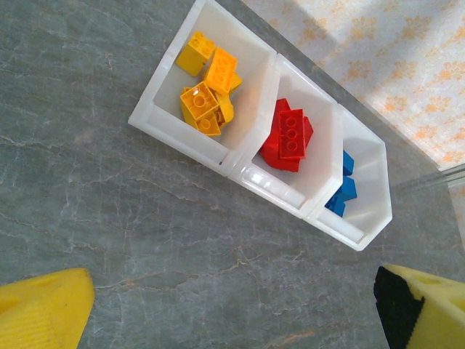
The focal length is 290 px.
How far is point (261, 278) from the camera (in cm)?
33.5
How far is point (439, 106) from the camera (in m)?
0.682
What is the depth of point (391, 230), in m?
0.541
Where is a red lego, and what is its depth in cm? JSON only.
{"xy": [291, 119], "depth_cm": 37.9}
